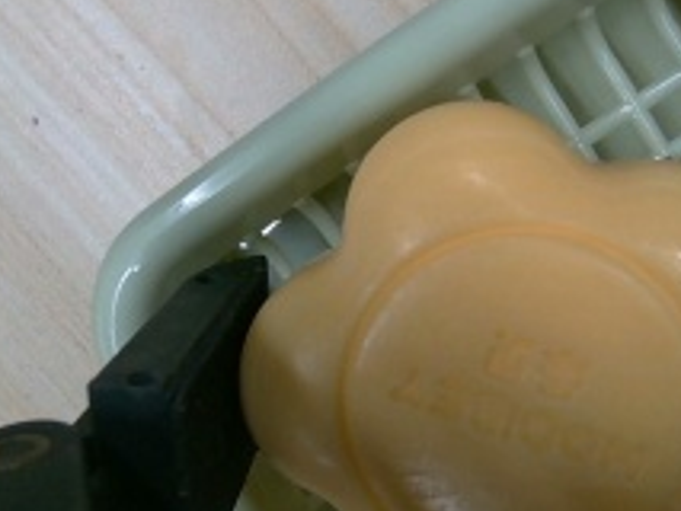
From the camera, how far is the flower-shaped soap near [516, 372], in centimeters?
Roughly 6.8 centimeters
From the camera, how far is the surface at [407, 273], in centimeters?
Roughly 7.1 centimeters
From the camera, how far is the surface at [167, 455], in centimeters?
Roughly 7.0 centimeters
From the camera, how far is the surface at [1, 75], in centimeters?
Roughly 13.9 centimeters
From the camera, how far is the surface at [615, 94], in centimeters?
Roughly 10.3 centimeters
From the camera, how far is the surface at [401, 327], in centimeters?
Roughly 7.0 centimeters
